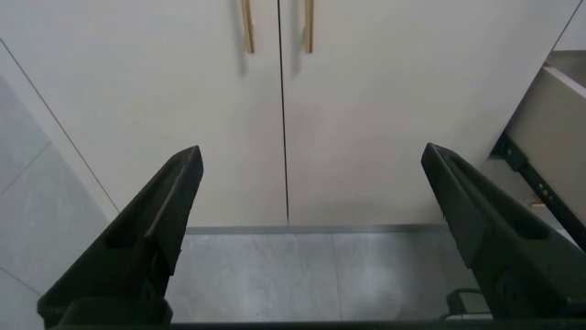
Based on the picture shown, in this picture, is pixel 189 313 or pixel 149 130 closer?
pixel 149 130

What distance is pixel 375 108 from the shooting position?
0.529 metres

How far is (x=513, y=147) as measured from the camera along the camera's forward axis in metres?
0.566

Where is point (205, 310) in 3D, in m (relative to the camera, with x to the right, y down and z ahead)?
(-0.225, 0.361, 0.753)

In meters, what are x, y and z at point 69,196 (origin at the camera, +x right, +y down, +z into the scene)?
(-0.461, 0.057, 0.599)

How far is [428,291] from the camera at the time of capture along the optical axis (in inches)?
30.52

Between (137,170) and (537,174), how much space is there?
29.93 inches

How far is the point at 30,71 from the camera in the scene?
454mm

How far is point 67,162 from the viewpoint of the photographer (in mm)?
587

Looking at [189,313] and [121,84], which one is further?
[189,313]

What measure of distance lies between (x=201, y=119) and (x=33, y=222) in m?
0.346

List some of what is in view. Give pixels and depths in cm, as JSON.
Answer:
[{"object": "cabinet doors", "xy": [385, 101], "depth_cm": 51.8}]

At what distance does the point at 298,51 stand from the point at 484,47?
28.7cm

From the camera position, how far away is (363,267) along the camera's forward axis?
827mm

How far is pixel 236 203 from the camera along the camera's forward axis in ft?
2.322

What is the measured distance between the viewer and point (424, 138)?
22.83 inches

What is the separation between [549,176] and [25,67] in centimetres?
86.2

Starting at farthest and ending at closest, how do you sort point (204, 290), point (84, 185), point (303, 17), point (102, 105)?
point (204, 290) > point (84, 185) > point (102, 105) > point (303, 17)
